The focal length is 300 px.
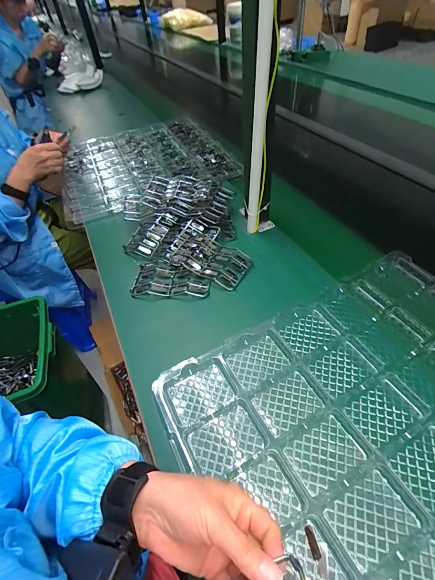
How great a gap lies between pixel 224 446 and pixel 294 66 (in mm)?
1931

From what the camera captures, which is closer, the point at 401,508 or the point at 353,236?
the point at 401,508

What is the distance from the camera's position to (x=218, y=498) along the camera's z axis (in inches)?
10.07

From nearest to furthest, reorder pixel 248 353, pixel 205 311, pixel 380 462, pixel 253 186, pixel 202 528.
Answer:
pixel 202 528 < pixel 380 462 < pixel 248 353 < pixel 205 311 < pixel 253 186

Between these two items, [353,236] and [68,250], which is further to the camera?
[68,250]

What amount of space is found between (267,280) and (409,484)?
0.34 m

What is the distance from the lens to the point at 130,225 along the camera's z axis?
0.67 metres

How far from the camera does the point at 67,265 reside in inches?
42.72

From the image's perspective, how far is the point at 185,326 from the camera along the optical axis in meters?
0.51

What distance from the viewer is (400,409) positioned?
385 mm

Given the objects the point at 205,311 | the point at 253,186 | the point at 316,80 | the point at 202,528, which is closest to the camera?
the point at 202,528

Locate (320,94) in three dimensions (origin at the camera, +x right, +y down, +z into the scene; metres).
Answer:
(0.607, -1.150, 1.744)

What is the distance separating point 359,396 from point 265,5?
54.4 centimetres

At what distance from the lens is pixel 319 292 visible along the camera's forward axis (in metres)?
0.51

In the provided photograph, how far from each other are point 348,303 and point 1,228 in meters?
0.90

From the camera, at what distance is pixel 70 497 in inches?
10.33

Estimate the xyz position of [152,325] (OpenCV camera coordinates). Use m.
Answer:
(-0.111, 0.060, 0.506)

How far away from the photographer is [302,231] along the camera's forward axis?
0.71 m

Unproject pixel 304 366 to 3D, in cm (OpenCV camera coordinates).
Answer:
(12.6, 11.2, 43.2)

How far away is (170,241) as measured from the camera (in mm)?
627

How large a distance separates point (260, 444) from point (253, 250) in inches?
14.14

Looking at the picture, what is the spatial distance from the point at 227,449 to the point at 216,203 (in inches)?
18.89

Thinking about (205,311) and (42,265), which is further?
(42,265)
